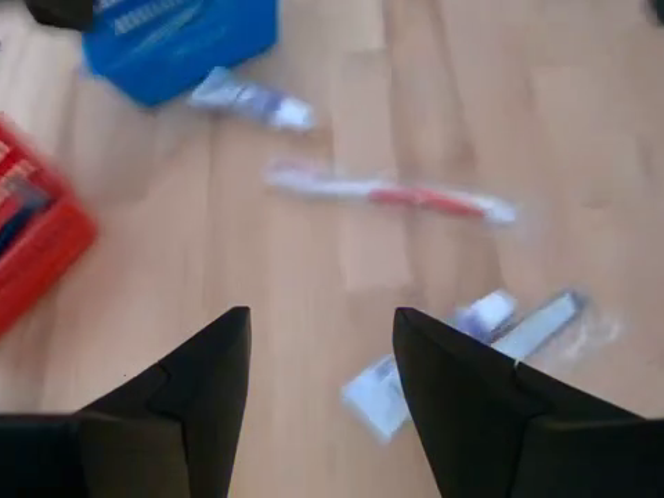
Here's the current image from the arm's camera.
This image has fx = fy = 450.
The approach depth from the fingertips to the red-and-white toothbrush at x=393, y=197 is about 18.7 cm.
The Euclidean distance from the gripper fingertips to the small tube at x=251, y=101 is 24.8 cm.
The side of the gripper that the red-and-white toothbrush at x=393, y=197 is on is the right.
